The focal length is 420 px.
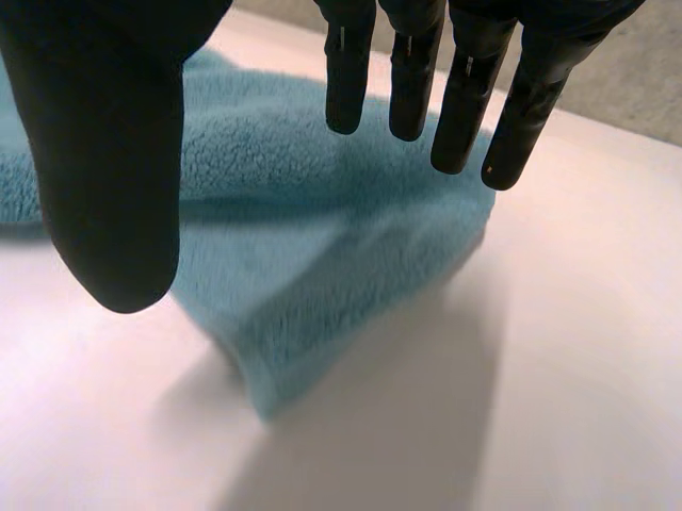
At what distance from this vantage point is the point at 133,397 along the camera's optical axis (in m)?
0.189

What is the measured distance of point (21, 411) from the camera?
0.594 ft

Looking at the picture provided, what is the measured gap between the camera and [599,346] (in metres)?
0.237

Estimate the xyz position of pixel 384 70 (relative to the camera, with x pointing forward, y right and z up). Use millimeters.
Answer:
(593, 66, 257)

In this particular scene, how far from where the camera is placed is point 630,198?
38.2 cm

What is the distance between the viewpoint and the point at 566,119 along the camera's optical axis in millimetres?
557

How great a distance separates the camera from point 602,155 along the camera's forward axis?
464 millimetres

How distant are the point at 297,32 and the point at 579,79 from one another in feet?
1.427

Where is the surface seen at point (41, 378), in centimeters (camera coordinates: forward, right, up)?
(19.1, -13.6, -5.8)

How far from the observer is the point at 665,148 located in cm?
53.9

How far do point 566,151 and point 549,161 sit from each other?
54mm

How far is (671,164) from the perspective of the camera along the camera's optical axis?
49.1 cm

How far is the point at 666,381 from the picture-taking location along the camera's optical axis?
225 mm

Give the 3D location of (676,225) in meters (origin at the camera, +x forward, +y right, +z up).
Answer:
(0.355, 0.290, 0.023)

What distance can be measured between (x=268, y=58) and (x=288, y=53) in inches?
1.71
